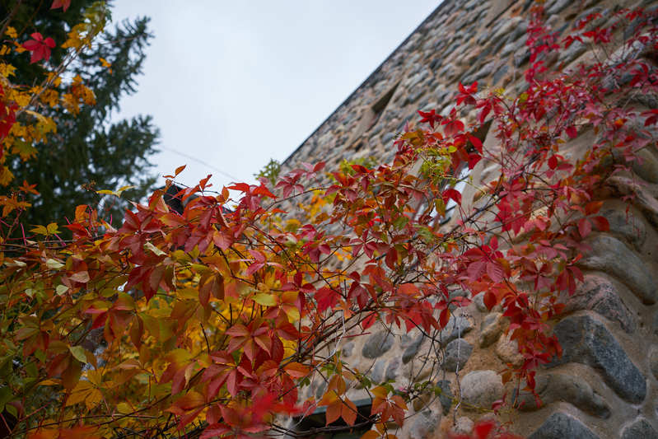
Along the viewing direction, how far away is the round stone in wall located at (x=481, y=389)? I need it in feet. 5.6 feet
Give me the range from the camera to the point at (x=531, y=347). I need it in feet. 5.2 feet
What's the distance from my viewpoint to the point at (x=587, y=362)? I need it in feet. 5.1 feet
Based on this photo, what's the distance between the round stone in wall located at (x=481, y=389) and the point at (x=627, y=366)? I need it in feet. 1.6 feet
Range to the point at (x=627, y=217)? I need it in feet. 5.9 feet
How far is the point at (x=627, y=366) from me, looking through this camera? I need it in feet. 5.2 feet
